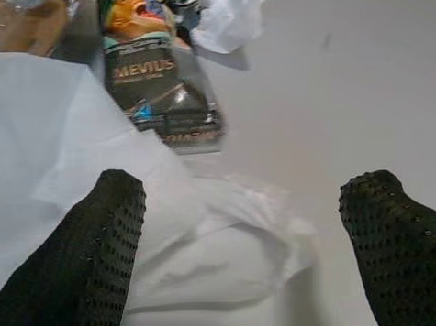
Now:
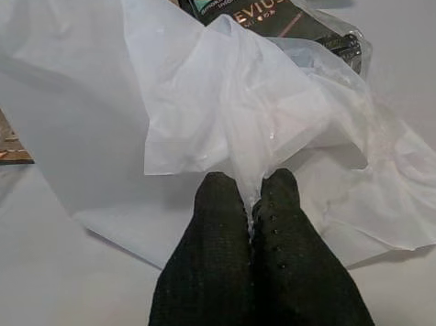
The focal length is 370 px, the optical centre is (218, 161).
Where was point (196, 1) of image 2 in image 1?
[106, 39]
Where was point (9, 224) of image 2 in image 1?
out of view
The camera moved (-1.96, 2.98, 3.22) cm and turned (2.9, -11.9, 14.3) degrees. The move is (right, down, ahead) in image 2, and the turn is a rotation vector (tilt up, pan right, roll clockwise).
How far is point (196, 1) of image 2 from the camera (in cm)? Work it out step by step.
In image 1: (106, 39)
Lens distortion: small
With the camera's turn undone = (106, 39) rotated by (-2.9, 11.9, -14.3) degrees = (164, 85)
Disparity in y = 85 - 1 = 84 px
Pixels from centre = 85 - 161 = -76 px
Depth = (focal length × move down - pixels from centre × move ahead) / disparity = (370 × 2.98 - (-76) × 3.22) / 84 = (1102.6 - (-244.72)) / 84 = 1347.32 / 84 = 16.0 cm
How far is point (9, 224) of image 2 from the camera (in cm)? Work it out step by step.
In image 1: out of view, so can't triangulate
Depth ≈ 12.2 cm
